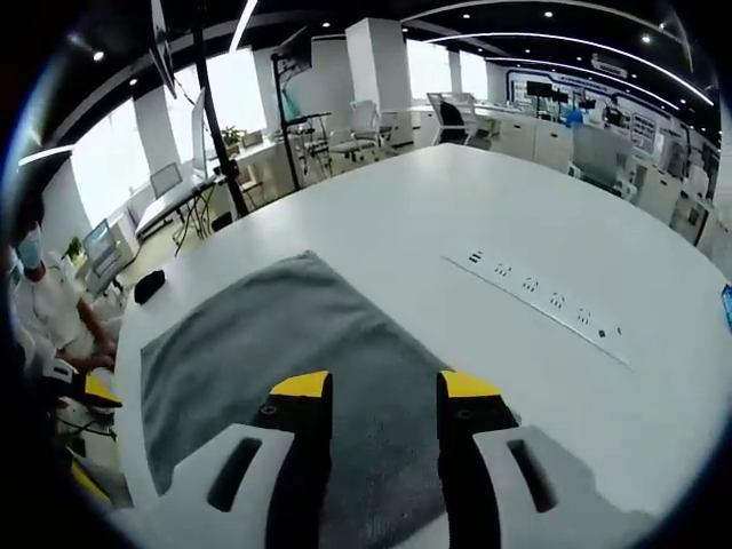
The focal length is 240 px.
point-to-point distance the towel located at (276,342)–the spot at (323,379) - 17 cm.
range the spot at (372,276) to the spot at (238,89) - 472 cm.
depth diff the spot at (372,276) - the towel located at (276,342) - 7 cm.
camera range gap the spot at (319,217) over the spot at (544,318) - 24 cm.
depth offset the spot at (238,89) relative to the spot at (323,379) - 275 cm.
the spot at (563,164) observed depth - 155 cm.
the spot at (363,65) distance from viewpoint - 311 cm.
the spot at (544,318) to the spot at (319,217) dist - 41 cm.
